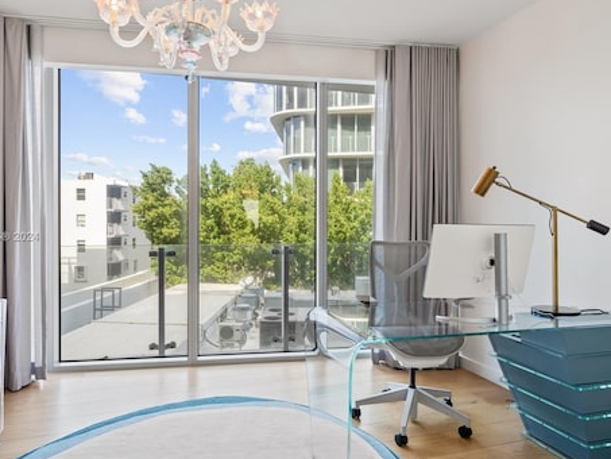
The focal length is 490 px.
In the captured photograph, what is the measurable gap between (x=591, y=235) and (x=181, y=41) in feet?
7.95

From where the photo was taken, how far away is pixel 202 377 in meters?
3.63

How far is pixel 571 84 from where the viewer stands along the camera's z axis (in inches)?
118

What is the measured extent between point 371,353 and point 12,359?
8.75 feet

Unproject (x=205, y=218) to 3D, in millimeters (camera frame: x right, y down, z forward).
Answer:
(-822, -93, 4037)

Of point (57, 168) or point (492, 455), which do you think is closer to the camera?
point (492, 455)

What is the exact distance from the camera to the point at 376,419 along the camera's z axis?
2.90 m

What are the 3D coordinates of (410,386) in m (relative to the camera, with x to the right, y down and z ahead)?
(0.60, 0.90, 2.82)

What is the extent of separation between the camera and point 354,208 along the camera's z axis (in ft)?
14.0

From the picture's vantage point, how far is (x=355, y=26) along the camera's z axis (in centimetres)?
368

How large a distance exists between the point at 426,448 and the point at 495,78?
2.68m

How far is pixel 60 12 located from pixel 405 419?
3.43 meters

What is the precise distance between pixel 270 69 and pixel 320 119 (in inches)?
23.8

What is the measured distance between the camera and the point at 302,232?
4.23m

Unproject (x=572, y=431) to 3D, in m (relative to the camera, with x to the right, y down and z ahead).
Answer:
(1.25, 0.94, 2.30)

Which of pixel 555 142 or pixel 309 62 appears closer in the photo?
pixel 555 142

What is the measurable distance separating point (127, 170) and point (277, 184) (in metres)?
1.22

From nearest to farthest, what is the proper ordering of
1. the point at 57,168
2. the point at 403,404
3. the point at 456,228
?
1. the point at 456,228
2. the point at 403,404
3. the point at 57,168

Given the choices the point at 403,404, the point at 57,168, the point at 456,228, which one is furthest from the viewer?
the point at 57,168

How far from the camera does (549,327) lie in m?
2.16

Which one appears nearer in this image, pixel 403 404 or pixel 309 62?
pixel 403 404

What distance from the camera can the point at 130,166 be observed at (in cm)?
394

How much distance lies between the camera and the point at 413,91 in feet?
13.3
